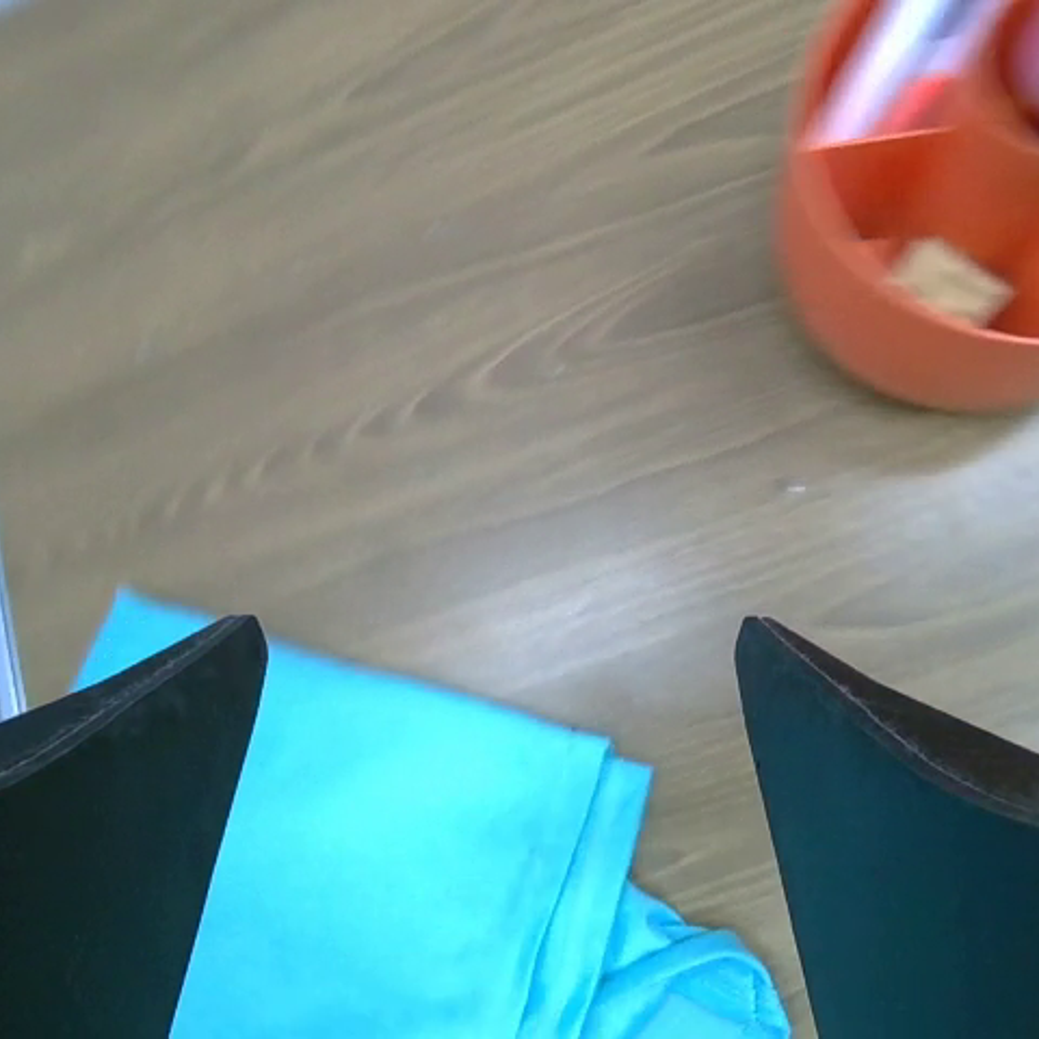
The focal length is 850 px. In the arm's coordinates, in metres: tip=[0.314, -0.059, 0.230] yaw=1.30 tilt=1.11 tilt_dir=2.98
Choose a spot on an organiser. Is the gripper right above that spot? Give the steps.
Organiser: pixel (977, 182)
Where the gripper would land: (622, 686)
Gap right in the image ≈ 0.122 m
Gap up in the image ≈ 0.146 m
Image right, in the arm's axes = (cos(yaw), sin(yaw)) = (cos(1.30), sin(1.30)) = (0.267, 0.964)
Image up, in the arm's axes = (-sin(yaw), cos(yaw)) = (-0.964, 0.267)
Move = gap right × image right + gap up × image up = 0.122 × (0.267, 0.964) + 0.146 × (-0.964, 0.267) = (-0.108, 0.157) m
New position = tip + move = (0.314, -0.059) + (-0.108, 0.157) = (0.206, 0.098) m
Distance to move = √((-0.108)² + 0.157²) = 0.191 m
Lined up (within 0.02 m)? 0.191 ≥ 0.02, so no
